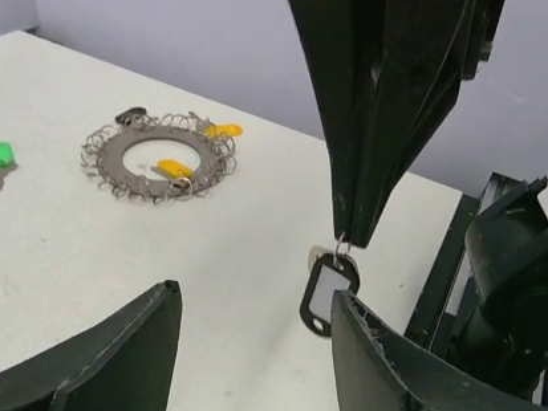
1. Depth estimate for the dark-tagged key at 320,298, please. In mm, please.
around 221 millimeters
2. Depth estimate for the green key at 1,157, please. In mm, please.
around 538 millimeters
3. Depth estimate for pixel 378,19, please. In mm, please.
around 173 millimeters
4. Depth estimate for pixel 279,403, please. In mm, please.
around 358 millimeters
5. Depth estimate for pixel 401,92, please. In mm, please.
around 173 millimeters
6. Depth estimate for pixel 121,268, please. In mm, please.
around 443 millimeters
